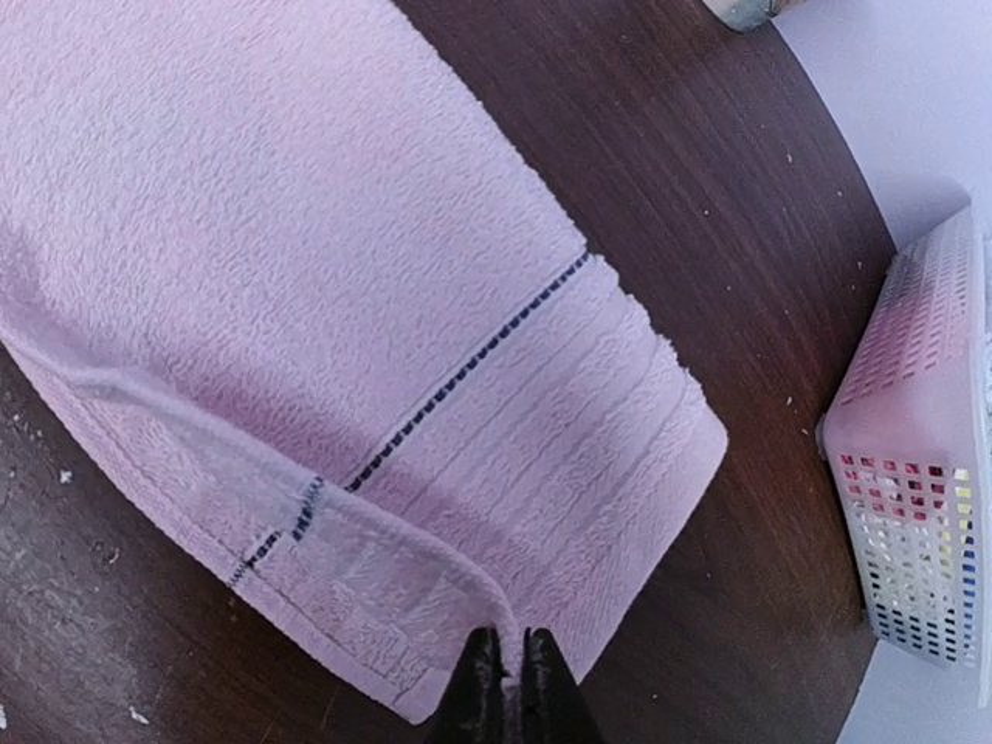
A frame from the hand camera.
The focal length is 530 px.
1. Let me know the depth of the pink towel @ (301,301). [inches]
4.9 inches.
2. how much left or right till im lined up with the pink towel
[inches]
2.1 inches left.
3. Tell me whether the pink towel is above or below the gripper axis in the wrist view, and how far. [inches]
2.1 inches up.
